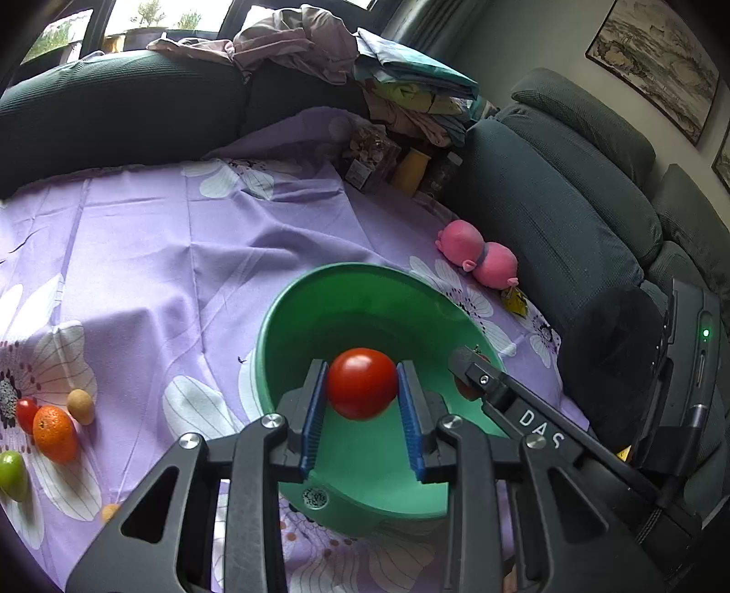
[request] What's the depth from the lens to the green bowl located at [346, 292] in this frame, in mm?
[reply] 237 millimetres
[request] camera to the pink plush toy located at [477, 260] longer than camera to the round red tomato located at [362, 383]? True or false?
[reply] true
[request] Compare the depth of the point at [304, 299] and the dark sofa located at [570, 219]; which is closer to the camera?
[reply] the point at [304, 299]
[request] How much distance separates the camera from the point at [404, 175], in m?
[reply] 0.627 metres
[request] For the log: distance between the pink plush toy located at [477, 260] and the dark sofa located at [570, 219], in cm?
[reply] 32.0 centimetres
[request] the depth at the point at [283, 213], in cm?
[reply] 35.8 centimetres
